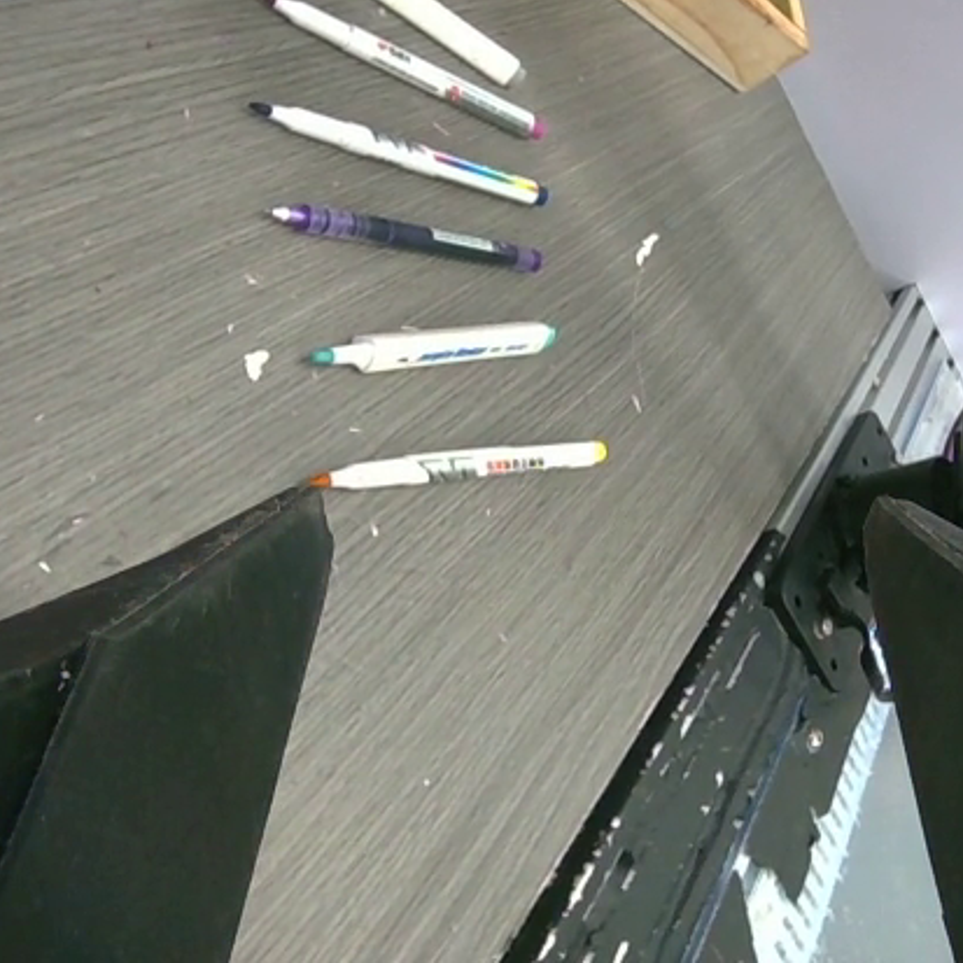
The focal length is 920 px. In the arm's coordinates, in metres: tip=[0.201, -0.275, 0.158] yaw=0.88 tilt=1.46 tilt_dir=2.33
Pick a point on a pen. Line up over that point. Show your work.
Pen: pixel (306, 17)
Going straight down, the gripper lands at: (187, 661)
Offset right in the image ≈ -0.019 m (measured parallel to the ground, though from here the point appears right of the landing spot)
Offset up in the image ≈ 0.221 m
Image right, in the arm's axes = (cos(yaw), sin(yaw)) = (cos(0.88), sin(0.88)) = (0.637, 0.771)
Image up, in the arm's axes = (-sin(yaw), cos(yaw)) = (-0.771, 0.637)
Move = offset right × image right + offset up × image up = -0.019 × (0.637, 0.771) + 0.221 × (-0.771, 0.637) = (-0.182, 0.126) m
Goal = tip + move = (0.201, -0.275) + (-0.182, 0.126) = (0.019, -0.149) m
Distance to move = √((-0.182)² + 0.126²) = 0.221 m
Lined up to begin with (within 0.02 m)? 0.221 ≥ 0.02, so no
